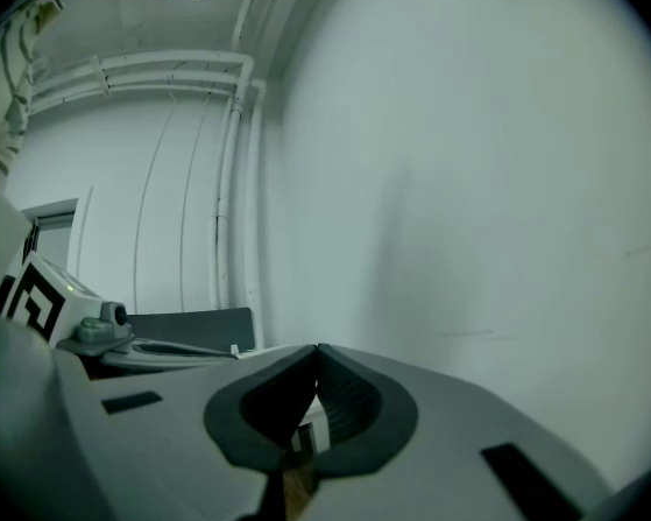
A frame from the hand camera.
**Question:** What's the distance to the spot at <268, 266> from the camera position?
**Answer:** About 1128mm.

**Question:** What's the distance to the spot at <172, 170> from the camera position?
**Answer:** About 884mm.

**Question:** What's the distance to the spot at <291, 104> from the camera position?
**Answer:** About 1118mm.

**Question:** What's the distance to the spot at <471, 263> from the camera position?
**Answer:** About 268mm.

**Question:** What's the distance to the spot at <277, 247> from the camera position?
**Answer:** About 1172mm.

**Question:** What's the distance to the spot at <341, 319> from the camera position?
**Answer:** About 642mm.

